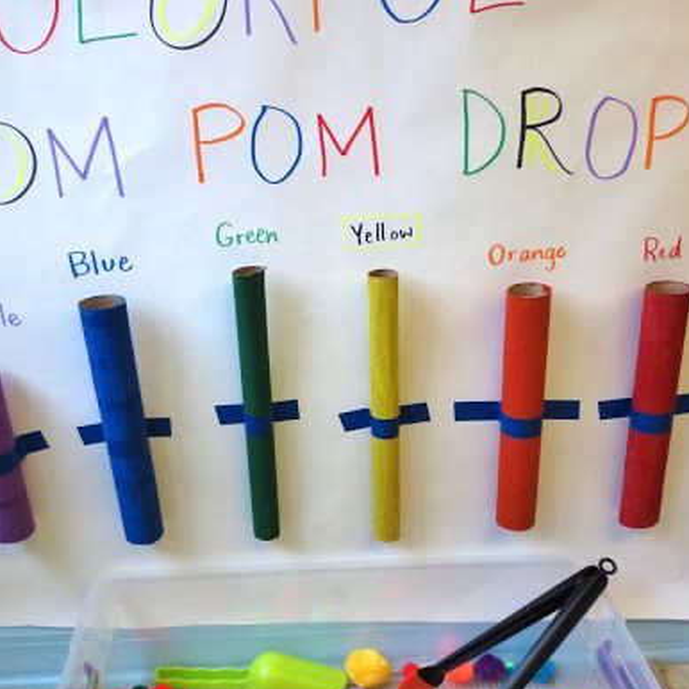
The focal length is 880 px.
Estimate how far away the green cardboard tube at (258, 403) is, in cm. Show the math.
Edges: (247, 265), (265, 542)
Physical size ≈ 25.7 cm
Size in pixels = √((265 − 247)² + (542 − 265)²) = 278 px
Depth = focal length × physical size ÷ size in pixels = 880 × 25.7 ÷ 278 = 81.4 cm
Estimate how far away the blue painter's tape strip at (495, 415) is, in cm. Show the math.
Edges: (454, 414), (580, 411)
Physical size ≈ 12.5 cm
Size in pixels = √((580 − 454)² + (414 − 411)²) = 126 px
Depth = focal length × physical size ÷ size in pixels = 880 × 12.5 ÷ 126 = 87.3 cm
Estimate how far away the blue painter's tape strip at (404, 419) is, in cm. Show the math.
Edges: (339, 421), (429, 411)
Physical size ≈ 9.0 cm
Size in pixels = √((429 − 339)² + (421 − 411)²) = 91 px
Depth = focal length × physical size ÷ size in pixels = 880 × 9.0 ÷ 91 = 87.0 cm
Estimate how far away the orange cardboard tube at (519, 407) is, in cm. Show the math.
Edges: (529, 282), (516, 532)
Physical size ≈ 23.4 cm
Size in pixels = √((529 − 516)² + (532 − 282)²) = 250 px
Depth = focal length × physical size ÷ size in pixels = 880 × 23.4 ÷ 250 = 82.4 cm
